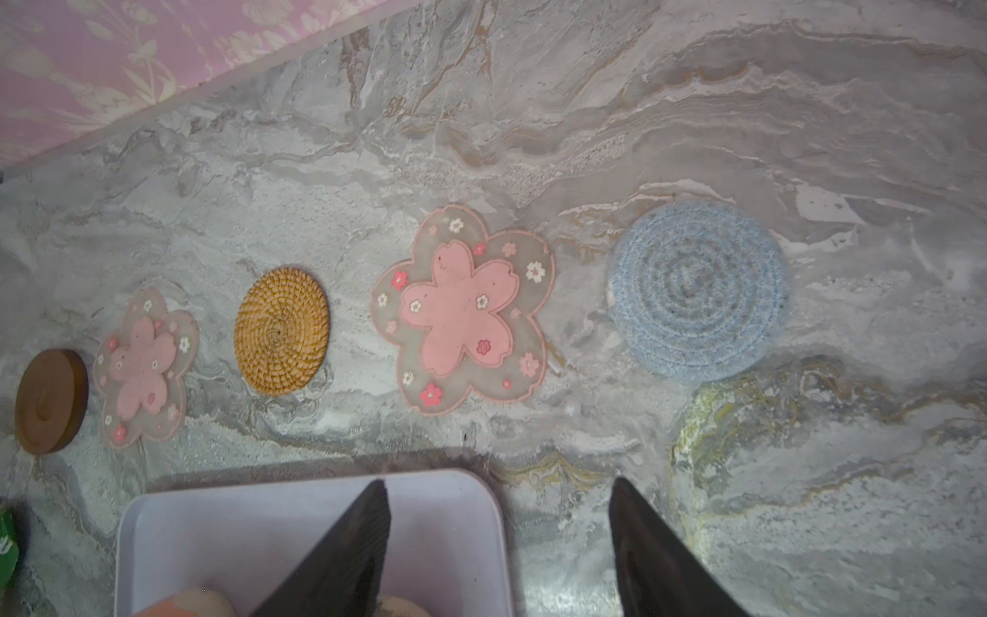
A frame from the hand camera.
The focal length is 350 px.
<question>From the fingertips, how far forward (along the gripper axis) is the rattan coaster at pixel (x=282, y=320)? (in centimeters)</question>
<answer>21.1 centimeters</answer>
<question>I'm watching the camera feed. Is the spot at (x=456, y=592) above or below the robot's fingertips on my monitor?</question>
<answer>below</answer>
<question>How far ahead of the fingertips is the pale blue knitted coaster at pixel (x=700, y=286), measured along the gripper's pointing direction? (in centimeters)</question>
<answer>14.3 centimeters</answer>
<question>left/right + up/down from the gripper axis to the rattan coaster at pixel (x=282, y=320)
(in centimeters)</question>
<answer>left by 19.4 centimeters, then down by 6.5 centimeters</answer>
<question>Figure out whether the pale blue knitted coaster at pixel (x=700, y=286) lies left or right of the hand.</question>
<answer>right</answer>
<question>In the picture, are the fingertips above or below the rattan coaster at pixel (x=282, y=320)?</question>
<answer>below</answer>
